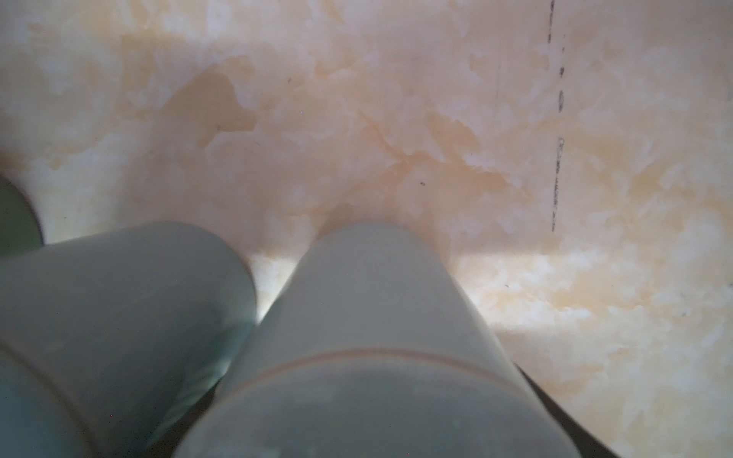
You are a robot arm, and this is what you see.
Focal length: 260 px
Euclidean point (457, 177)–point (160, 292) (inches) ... 5.0
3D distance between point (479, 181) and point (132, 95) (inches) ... 6.7
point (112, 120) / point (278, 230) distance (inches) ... 3.5
